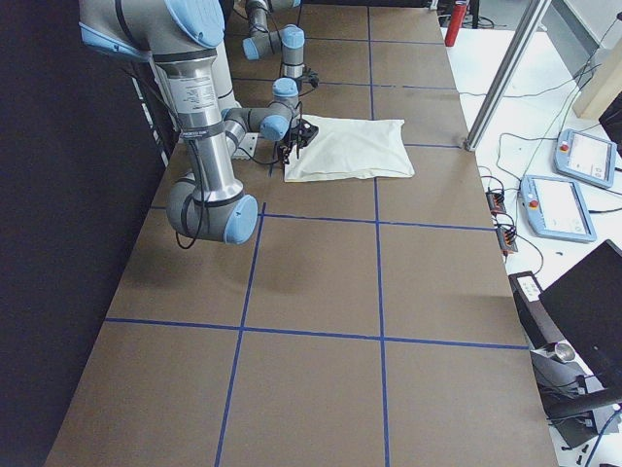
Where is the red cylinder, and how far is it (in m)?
(457, 20), 1.974 m
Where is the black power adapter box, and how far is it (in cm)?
(539, 328), 107.0 cm
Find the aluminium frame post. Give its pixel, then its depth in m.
(514, 58), 1.113 m
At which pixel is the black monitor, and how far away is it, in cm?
(585, 305), 87.3 cm
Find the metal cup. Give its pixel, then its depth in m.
(565, 352), 1.060 m
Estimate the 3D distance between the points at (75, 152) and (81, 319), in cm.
45.4
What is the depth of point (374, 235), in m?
1.205
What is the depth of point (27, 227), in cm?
78.3
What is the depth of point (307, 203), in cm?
128.7
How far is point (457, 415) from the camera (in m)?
0.893
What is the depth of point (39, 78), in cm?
77.5
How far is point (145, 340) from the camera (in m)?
1.004
